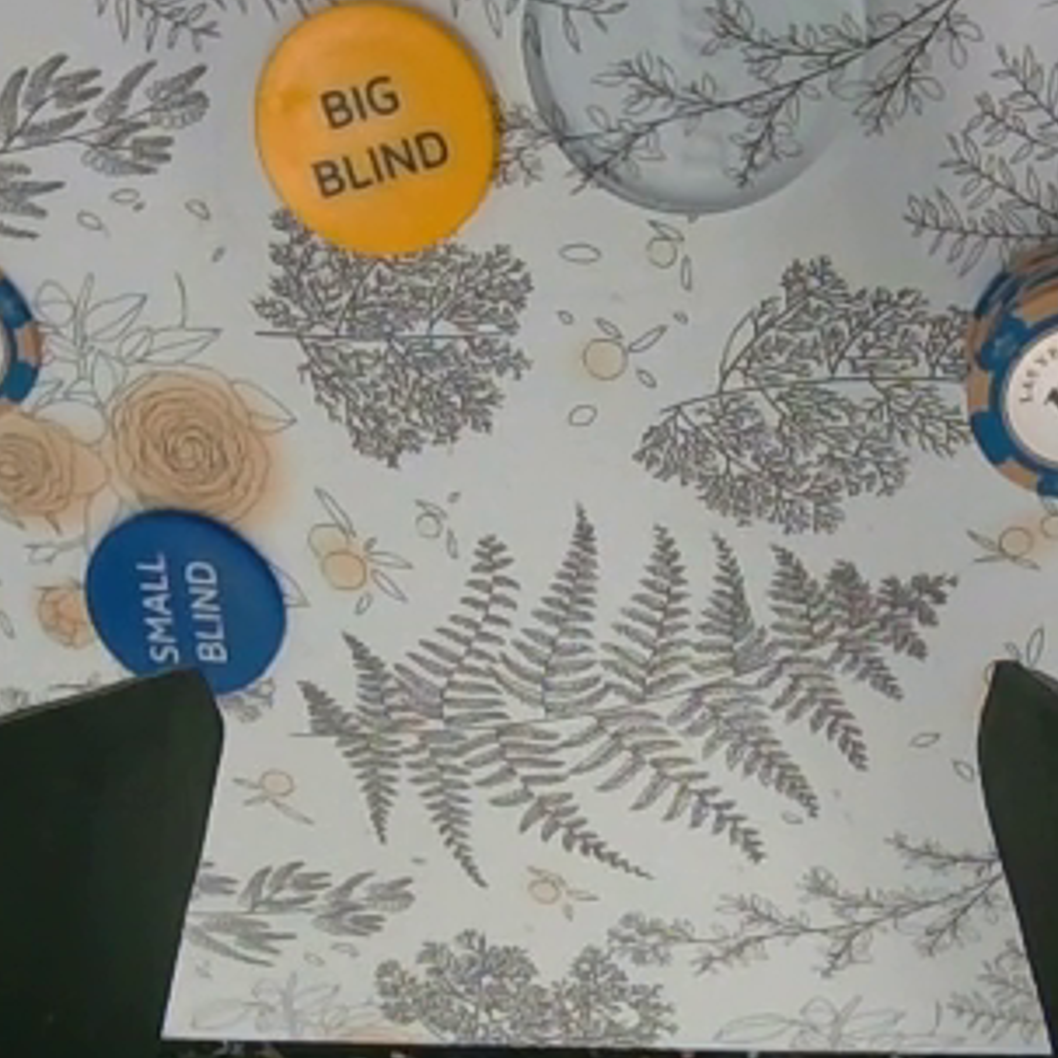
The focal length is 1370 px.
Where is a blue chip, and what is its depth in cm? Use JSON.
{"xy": [179, 588], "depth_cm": 32.1}
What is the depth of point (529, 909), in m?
0.355
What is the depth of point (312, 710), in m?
0.336
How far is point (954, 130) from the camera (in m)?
0.258
